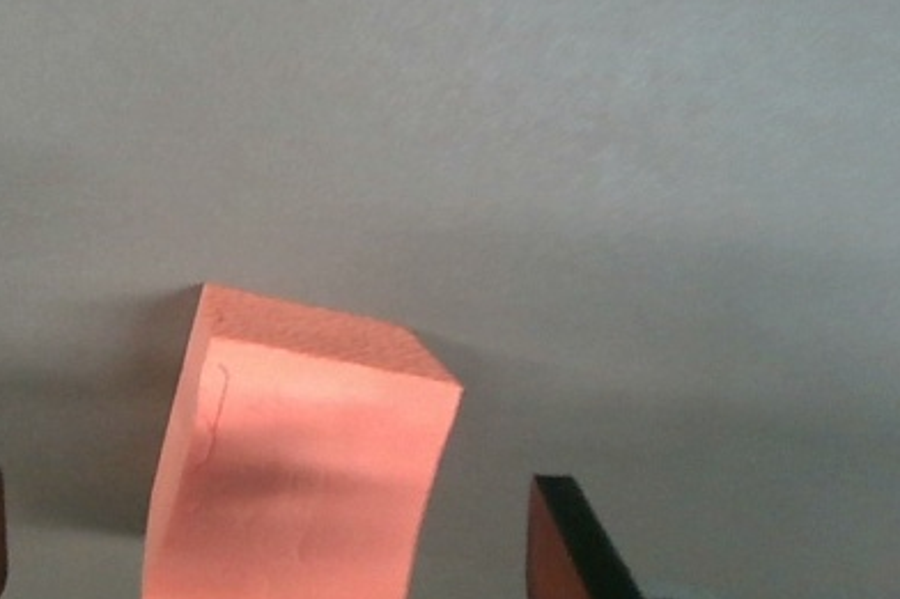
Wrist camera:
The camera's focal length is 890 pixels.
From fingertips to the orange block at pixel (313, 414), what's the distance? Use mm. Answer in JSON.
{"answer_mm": 31}
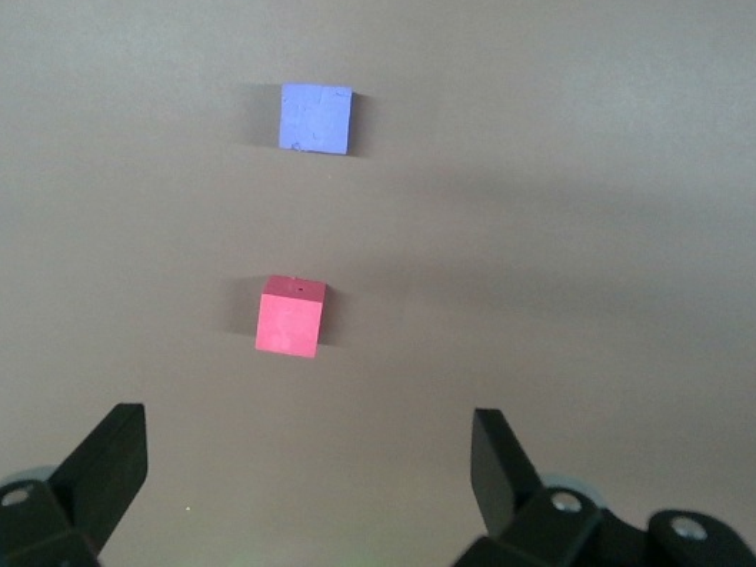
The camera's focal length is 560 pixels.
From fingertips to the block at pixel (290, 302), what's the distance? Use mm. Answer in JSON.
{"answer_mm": 376}
